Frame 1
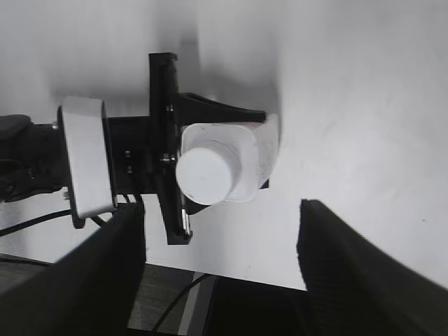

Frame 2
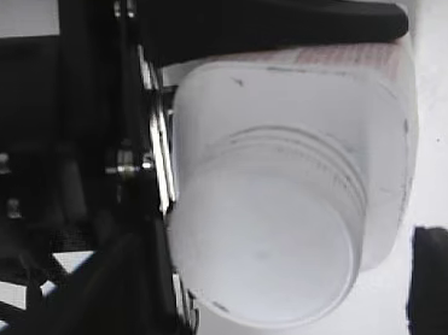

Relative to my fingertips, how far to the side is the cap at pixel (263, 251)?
Left: 0.3 cm.
